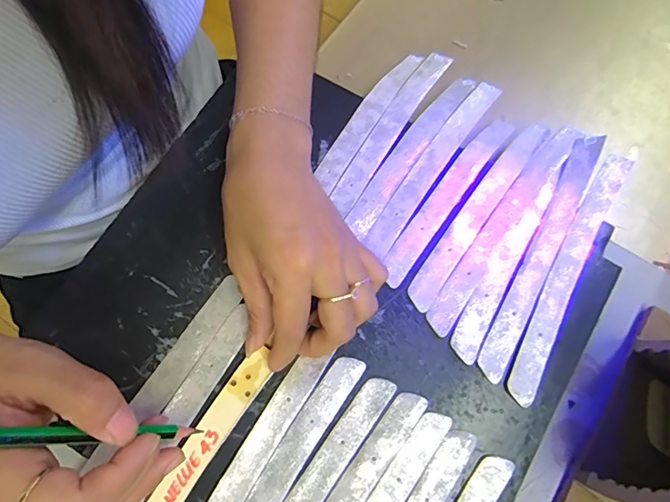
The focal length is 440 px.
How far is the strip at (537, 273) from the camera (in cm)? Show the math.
Edges: (596, 136), (485, 377)
Actual size ≈ 18.1 cm
Size in the image = √((596 - 485)² + (377 - 136)²) = 265 px
Depth = focal length × actual size / size in the image = 440 × 18.1 / 265 = 30.1 cm
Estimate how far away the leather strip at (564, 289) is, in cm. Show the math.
Edges: (618, 155), (515, 400)
Actual size ≈ 18.0 cm
Size in the image = √((618 - 515)² + (400 - 155)²) = 266 px
Depth = focal length × actual size / size in the image = 440 × 18.0 / 266 = 29.8 cm
